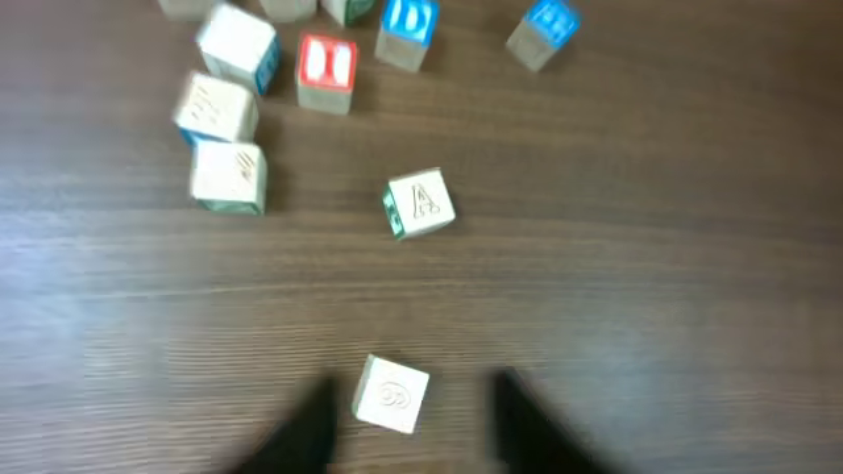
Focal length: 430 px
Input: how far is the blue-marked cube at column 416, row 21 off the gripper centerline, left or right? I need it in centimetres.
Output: left by 0.3 cm
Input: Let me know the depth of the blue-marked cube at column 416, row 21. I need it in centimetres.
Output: roughly 25.4 cm
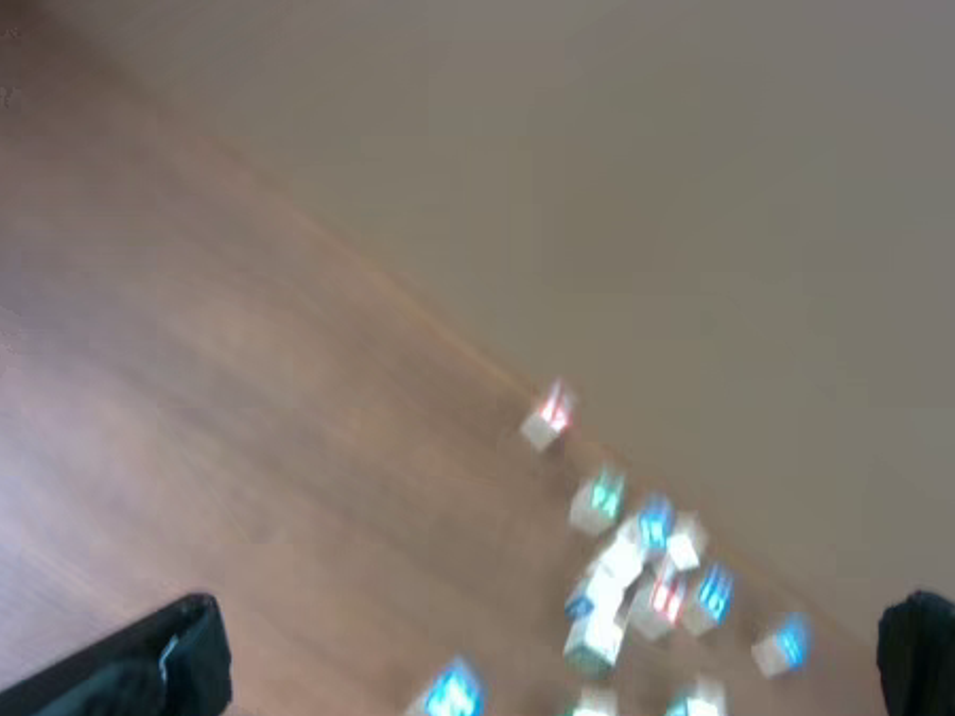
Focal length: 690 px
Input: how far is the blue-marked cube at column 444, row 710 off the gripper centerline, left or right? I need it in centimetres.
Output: left by 7.0 cm
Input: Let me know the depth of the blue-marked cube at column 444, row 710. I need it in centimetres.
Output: roughly 39.8 cm
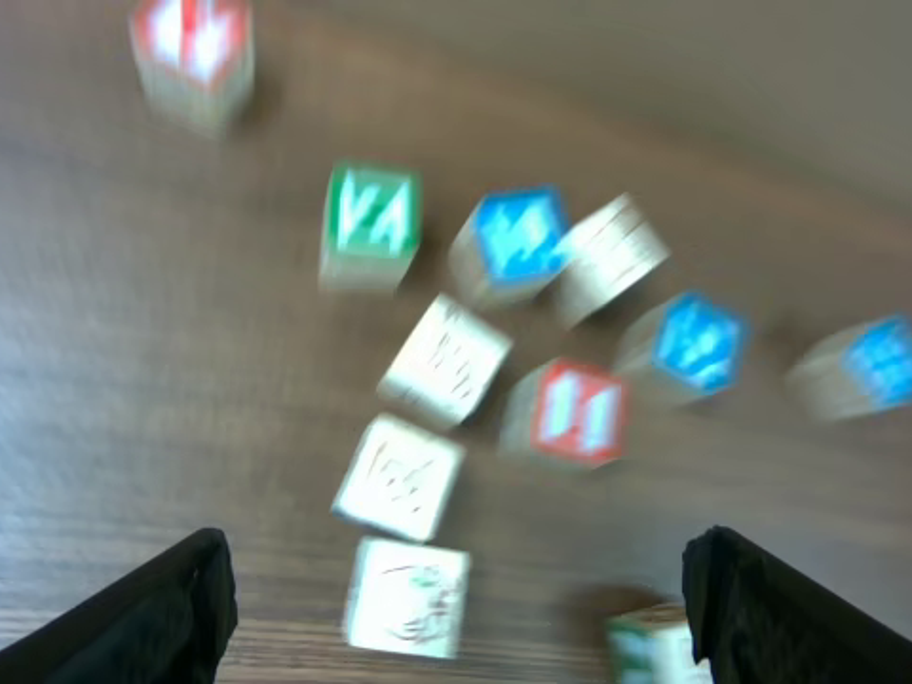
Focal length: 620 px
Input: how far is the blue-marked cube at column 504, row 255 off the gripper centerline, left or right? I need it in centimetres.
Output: right by 1.2 cm
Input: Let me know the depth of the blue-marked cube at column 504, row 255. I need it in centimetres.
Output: roughly 22.2 cm
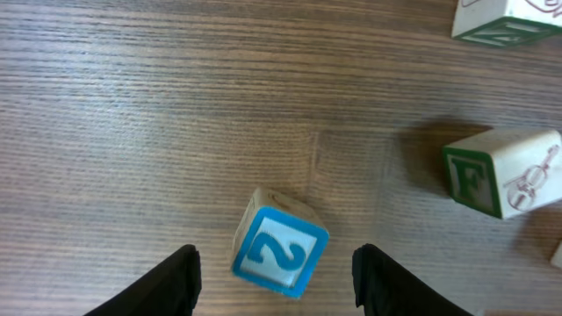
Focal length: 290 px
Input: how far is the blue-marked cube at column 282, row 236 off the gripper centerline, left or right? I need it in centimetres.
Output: right by 0.1 cm
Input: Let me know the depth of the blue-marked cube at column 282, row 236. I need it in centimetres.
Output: roughly 10.4 cm
